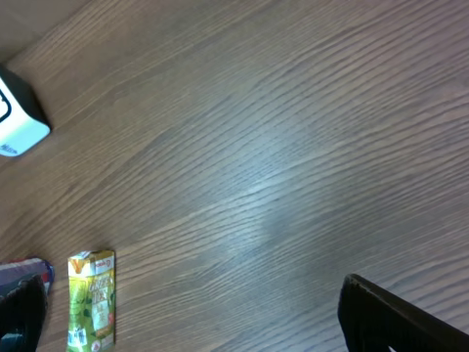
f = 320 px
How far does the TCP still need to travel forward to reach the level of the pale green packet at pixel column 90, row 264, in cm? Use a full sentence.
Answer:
The approach depth from the fingertips to the pale green packet at pixel column 90, row 264 is about 24.8 cm.
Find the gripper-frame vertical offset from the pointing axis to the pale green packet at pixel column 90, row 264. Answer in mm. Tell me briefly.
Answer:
You'd move 202 mm down.
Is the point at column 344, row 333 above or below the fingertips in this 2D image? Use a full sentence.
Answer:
The point at column 344, row 333 appears below the fingertips in the 2D image.
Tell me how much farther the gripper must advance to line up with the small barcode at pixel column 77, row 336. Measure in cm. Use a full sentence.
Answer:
The forward offset of the small barcode at pixel column 77, row 336 from the gripper's fingertips along the tool axis is 19.9 cm.
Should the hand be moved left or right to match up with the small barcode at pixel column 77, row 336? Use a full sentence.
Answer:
With the gripper as reference, the small barcode at pixel column 77, row 336 sits to the left.
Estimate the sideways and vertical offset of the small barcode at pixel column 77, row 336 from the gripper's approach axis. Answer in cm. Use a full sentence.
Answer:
The gripper should go 14.1 cm to the left and 27.4 cm down.
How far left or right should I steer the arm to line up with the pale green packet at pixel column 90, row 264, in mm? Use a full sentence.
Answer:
Laterally, the pale green packet at pixel column 90, row 264 lies away from the gripper tips by 130 mm to the left.
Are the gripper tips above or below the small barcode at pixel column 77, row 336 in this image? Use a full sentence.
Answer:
The gripper tips appear above the small barcode at pixel column 77, row 336 in the image.
